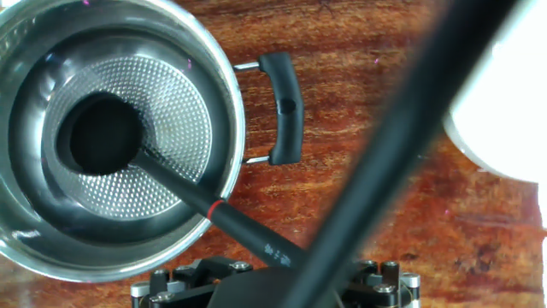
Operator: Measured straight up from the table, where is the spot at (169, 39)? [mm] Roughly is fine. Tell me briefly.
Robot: It's 41 mm up.
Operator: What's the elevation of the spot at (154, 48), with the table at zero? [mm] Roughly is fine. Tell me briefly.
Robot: It's 25 mm up.
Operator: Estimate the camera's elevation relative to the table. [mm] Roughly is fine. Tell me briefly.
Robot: It's 462 mm up.
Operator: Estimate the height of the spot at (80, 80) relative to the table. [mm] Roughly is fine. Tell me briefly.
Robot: It's 18 mm up.
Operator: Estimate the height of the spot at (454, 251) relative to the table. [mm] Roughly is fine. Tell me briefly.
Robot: It's 0 mm up.
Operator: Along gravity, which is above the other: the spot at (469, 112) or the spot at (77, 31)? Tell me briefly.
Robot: It's the spot at (469, 112).
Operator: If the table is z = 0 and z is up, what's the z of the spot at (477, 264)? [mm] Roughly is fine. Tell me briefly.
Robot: It's 0 mm up.
